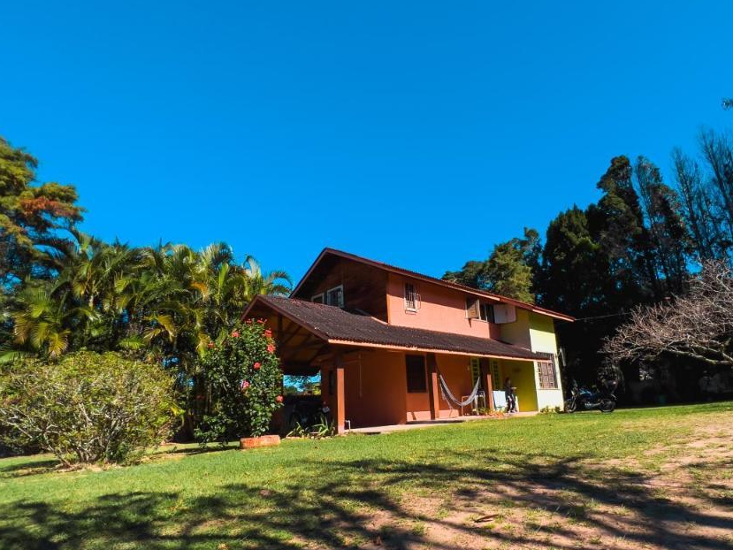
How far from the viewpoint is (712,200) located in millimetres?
24887

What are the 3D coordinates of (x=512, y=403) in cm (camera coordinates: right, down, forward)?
(634, 556, 1942)

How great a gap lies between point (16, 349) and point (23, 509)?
571 inches

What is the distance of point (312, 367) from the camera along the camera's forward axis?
674 inches

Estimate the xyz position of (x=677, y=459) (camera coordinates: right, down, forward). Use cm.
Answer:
(351, 207, 485)

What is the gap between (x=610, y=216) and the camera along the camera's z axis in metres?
27.0

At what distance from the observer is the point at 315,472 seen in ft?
19.0

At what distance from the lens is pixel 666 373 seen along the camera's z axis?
75.5 ft

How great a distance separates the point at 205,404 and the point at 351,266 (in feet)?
23.1

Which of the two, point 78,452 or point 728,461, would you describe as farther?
point 78,452

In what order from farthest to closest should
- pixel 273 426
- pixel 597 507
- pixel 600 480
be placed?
1. pixel 273 426
2. pixel 600 480
3. pixel 597 507

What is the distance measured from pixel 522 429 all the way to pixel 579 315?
19.2 meters

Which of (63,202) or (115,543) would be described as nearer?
(115,543)

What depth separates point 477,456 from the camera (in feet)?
20.3

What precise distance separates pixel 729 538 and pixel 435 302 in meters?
16.4

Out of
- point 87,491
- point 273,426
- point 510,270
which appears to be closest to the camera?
point 87,491

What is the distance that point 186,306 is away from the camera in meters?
18.6

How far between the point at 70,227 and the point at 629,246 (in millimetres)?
27928

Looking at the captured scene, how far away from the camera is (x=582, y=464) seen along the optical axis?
16.4 ft

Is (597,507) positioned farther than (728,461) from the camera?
No

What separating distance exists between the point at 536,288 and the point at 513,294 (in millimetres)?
1631

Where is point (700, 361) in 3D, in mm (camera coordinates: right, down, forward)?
(16680, 4292, 21685)

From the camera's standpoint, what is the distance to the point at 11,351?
16.9 m
